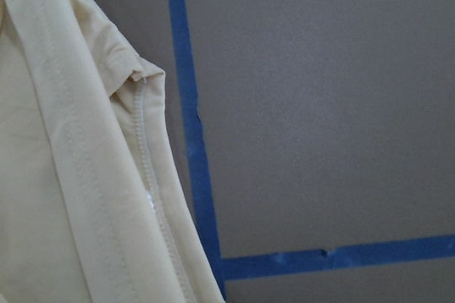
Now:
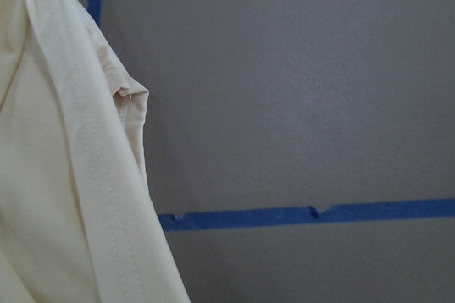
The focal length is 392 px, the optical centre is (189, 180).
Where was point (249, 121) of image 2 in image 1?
[390, 130]
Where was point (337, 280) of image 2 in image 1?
out of view
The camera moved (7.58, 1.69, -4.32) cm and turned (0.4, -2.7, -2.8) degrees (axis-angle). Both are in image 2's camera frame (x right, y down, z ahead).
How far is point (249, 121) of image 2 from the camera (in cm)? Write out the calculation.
In image 1: (390, 130)
Lens distortion: small
With the camera's turn undone = (390, 130) rotated by (-0.4, 2.7, 2.8) degrees = (416, 142)
Shift in x = 416 - 249 = 167 px
Pixels from centre = 416 - 189 = 227 px
Depth = (focal length · move right - pixels from centre · move ahead) / shift = (392 · 7.58 - 227 · (-4.32)) / 167 = (2971.36 - (-980.64)) / 167 = 3952 / 167 = 23.7 cm
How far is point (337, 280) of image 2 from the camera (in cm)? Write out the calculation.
In image 1: out of view, so can't triangulate
Depth ≈ 20.0 cm
